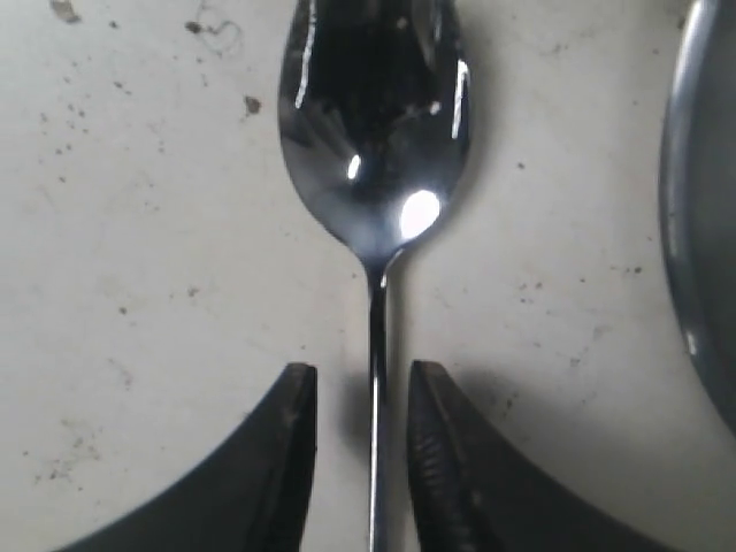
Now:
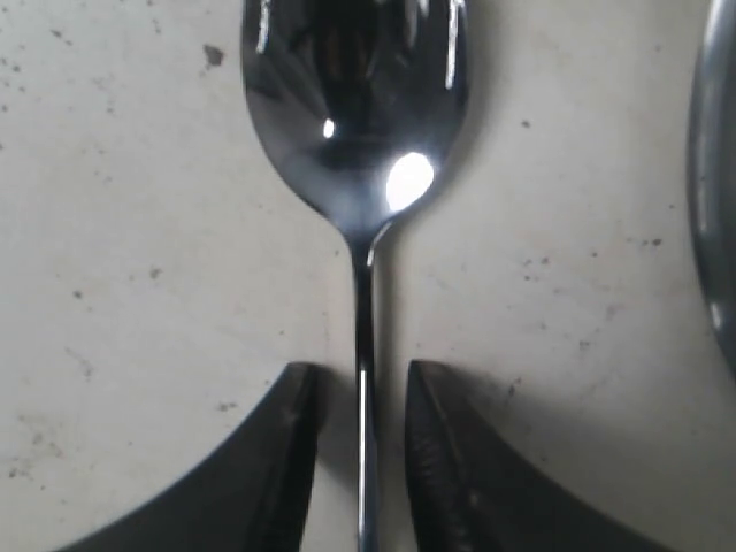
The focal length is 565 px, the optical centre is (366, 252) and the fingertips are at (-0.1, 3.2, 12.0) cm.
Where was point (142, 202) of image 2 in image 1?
[183, 229]
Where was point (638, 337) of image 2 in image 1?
[623, 355]
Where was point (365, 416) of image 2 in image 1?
[377, 423]
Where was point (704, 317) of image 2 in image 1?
[680, 338]
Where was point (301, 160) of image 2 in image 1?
[326, 196]
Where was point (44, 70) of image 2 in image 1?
[105, 115]
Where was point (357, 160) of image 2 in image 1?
[374, 196]
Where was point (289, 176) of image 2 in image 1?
[315, 210]
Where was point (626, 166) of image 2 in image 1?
[609, 203]
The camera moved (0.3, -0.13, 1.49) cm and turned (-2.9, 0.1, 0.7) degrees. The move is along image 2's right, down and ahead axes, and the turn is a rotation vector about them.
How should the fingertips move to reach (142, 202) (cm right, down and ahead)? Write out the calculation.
In image 1: (183, 229)
Lens distortion: small
Without the rotation = (183, 229) rotated by (2.9, -0.1, -0.7) degrees = (181, 203)
Parallax in x = 181 − 142 = 39 px
Pixels from centre = 181 − 366 = -185 px
Depth = (focal length × move right − pixels from centre × move ahead) ÷ parallax = (565 × 0.3 − (-185) × 1.49) ÷ 39 = (169.5 − (-275.65)) ÷ 39 = 445.15 ÷ 39 = 11.4 cm
Right of the camera = (x − centre x) × depth ÷ focal length = (142 − 366) × 11.4 ÷ 565 = -4.5 cm
Down from the camera = (y − centre y) × depth ÷ focal length = (202 − 252) × 11.4 ÷ 565 = -1.0 cm
Offset = (right, down, depth) − fingertips = (-4.5, -1.0, 11.4) − (-0.1, 3.2, 12.0) = (-4.4, -4.2, -0.6) cm
Between the fingers? no
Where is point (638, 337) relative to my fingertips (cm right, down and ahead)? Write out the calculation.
In image 1: (623, 355)
Lens distortion: small
Without the rotation = (623, 355) rotated by (2.9, -0.1, -0.7) degrees = (621, 323)
Parallax in x = 621 − 638 = -17 px
Pixels from centre = 621 − 366 = 255 px
Depth = (focal length × move right − pixels from centre × move ahead) ÷ parallax = (565 × 0.3 − 255 × 1.49) ÷ (-17) = (169.5 − 379.95) ÷ (-17) = -210.45 ÷ (-17) = 12.4 cm
Right of the camera = (x − centre x) × depth ÷ focal length = (638 − 366) × 12.4 ÷ 565 = 6.0 cm
Down from the camera = (y − centre y) × depth ÷ focal length = (337 − 252) × 12.4 ÷ 565 = 1.9 cm
Offset = (right, down, depth) − fingertips = (6.0, 1.9, 12.4) − (-0.1, 3.2, 12.0) = (6.1, -1.3, 0.4) cm
Between the fingers? no
